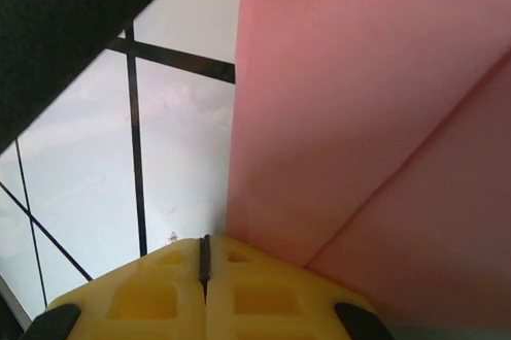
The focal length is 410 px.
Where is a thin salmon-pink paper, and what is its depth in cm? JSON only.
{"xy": [383, 0], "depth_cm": 5.4}
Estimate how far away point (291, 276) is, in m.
0.071
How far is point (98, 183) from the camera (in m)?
0.135
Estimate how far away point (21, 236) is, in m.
0.230
